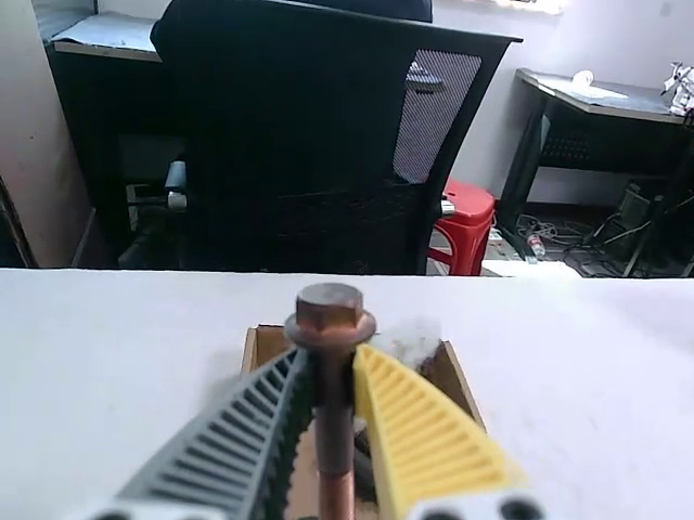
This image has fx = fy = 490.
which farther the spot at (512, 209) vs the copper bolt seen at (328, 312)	the spot at (512, 209)
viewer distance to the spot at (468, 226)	4.8 feet
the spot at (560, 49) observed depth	6.6 feet
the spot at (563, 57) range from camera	6.7 feet
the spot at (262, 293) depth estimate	1.6 feet
